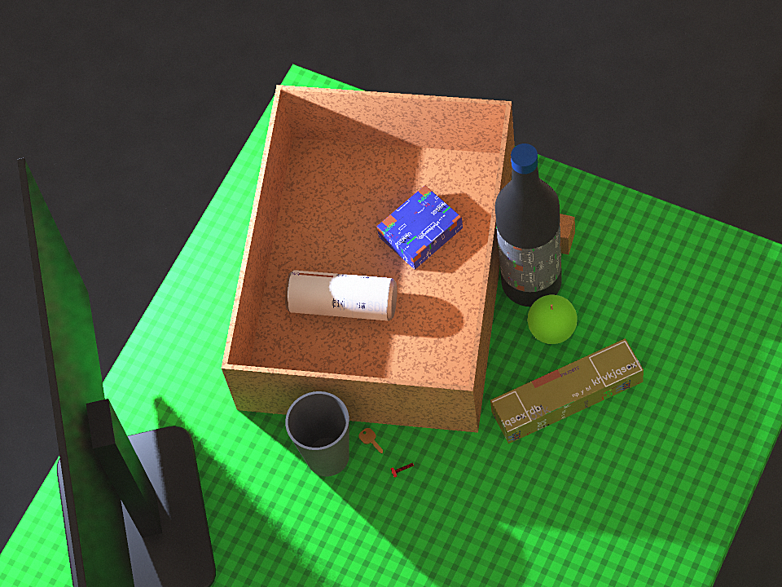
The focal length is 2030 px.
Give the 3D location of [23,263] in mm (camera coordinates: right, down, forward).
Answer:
(-655, -53, 3614)

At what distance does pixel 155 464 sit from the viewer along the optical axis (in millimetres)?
2471

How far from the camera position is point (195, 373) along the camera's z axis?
2.535 m

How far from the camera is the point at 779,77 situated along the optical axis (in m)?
3.655

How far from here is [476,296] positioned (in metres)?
2.547

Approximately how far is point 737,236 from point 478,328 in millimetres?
388

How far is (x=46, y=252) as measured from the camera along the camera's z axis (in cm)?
219.2

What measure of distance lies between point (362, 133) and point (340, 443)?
0.471 m

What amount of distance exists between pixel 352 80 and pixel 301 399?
1440 millimetres

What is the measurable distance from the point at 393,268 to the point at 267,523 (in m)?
0.370

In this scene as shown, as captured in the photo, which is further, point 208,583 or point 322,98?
point 322,98

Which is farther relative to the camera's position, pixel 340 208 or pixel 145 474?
pixel 340 208

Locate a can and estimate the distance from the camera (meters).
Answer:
[340,295], 2.508 meters

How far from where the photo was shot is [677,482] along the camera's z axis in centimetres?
241.1

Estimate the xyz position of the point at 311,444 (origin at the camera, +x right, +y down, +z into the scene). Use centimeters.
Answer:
(-9.7, 18.4, 246.9)

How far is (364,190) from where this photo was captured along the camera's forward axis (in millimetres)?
2633

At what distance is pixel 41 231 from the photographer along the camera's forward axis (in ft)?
7.167

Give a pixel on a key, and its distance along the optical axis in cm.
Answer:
(370, 439), 247.0 cm
